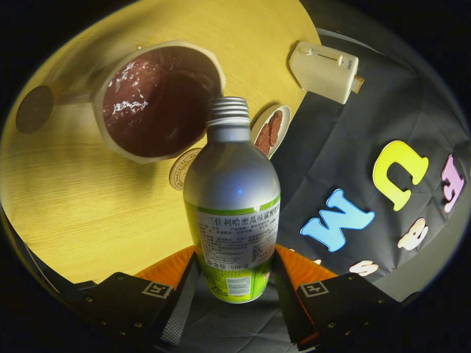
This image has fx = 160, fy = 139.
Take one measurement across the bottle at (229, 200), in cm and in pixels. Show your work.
Physical size ≈ 5.6 cm
Edges: (184, 200), (279, 200)
Size in the image = 279 - 184 = 95 px
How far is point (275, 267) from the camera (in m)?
0.11
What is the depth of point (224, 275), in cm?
10.1
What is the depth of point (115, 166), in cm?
18.6
